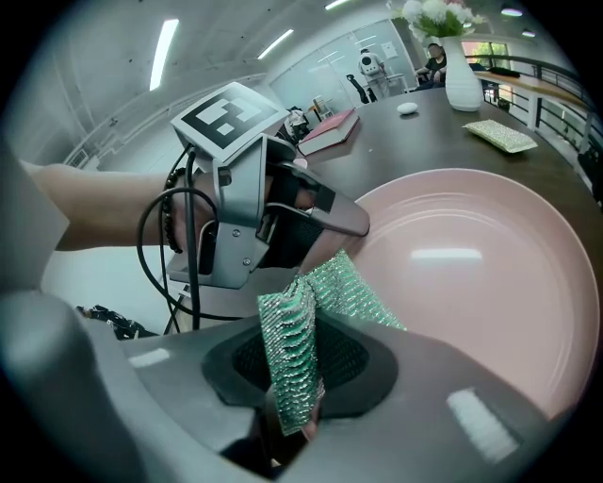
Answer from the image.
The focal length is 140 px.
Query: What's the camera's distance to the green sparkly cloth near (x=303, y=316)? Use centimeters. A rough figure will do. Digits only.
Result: 7
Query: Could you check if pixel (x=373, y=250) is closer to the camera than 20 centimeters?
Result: yes
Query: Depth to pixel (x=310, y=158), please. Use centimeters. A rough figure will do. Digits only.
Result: 43
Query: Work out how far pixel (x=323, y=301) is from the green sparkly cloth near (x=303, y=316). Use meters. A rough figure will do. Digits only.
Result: 0.03
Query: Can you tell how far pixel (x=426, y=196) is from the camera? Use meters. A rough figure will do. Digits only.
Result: 0.12
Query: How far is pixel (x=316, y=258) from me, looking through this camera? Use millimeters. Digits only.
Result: 148
